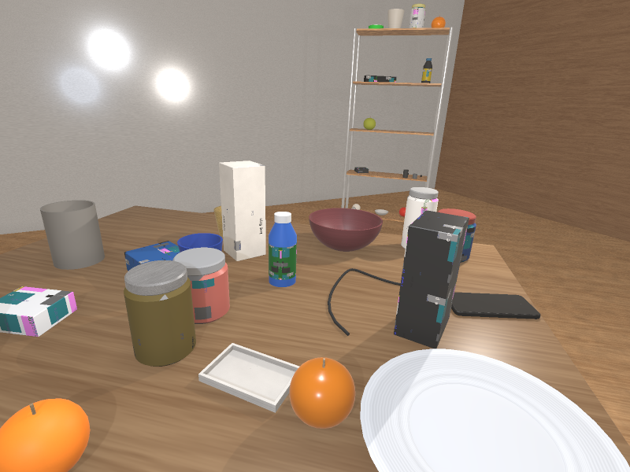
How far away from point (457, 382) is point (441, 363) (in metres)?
0.028

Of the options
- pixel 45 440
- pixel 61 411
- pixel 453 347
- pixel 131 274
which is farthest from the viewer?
pixel 453 347

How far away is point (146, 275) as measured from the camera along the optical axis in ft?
1.367

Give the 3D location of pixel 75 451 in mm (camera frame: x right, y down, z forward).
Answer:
(-203, 184, 298)

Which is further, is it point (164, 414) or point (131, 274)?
point (131, 274)

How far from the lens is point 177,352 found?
1.433ft

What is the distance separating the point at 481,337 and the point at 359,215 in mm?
443

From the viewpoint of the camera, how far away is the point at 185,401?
0.390m

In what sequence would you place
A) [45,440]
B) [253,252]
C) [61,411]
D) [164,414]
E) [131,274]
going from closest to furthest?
[45,440], [61,411], [164,414], [131,274], [253,252]

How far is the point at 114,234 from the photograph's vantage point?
859 millimetres

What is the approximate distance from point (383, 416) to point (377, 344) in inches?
5.36

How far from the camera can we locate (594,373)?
138.9 centimetres

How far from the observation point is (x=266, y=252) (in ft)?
2.594

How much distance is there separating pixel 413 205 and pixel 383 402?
19.52 inches

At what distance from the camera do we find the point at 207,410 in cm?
38.0

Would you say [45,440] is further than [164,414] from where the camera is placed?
No

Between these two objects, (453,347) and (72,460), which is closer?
(72,460)

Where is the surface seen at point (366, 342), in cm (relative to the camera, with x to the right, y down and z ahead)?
(7.4, 15.2, 50.0)

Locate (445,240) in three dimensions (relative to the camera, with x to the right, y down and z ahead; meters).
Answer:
(0.164, 0.005, 0.441)

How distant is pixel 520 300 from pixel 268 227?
23.74 inches

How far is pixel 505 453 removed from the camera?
1.118 ft

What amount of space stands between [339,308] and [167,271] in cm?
28.0

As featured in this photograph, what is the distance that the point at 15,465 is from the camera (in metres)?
0.271
